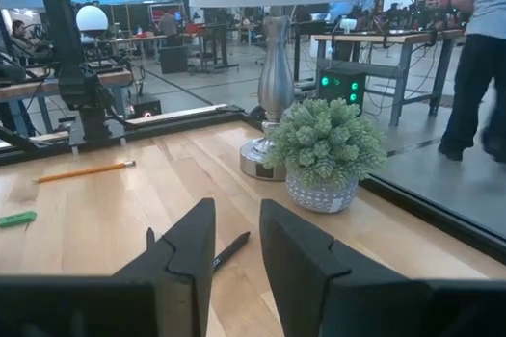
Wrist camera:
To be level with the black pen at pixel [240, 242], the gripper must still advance 225 millimeters.
